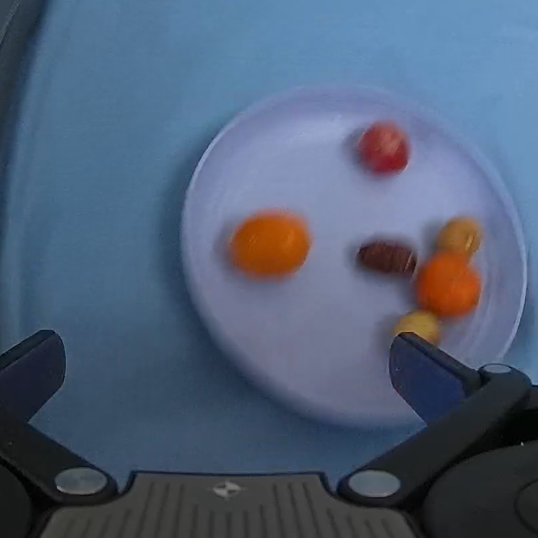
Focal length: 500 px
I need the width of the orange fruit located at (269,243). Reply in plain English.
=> The orange fruit located at (269,243) is roughly 4.0 centimetres across.
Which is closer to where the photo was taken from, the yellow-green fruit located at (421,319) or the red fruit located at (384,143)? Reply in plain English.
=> The yellow-green fruit located at (421,319) and the red fruit located at (384,143) differ in depth, and the closer of them is the yellow-green fruit.
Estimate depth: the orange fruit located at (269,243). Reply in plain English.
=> The range from the camera to the orange fruit located at (269,243) is 24.0 centimetres.
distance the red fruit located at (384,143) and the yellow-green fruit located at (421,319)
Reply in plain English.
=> The red fruit located at (384,143) and the yellow-green fruit located at (421,319) sit about 10.5 centimetres from each other.
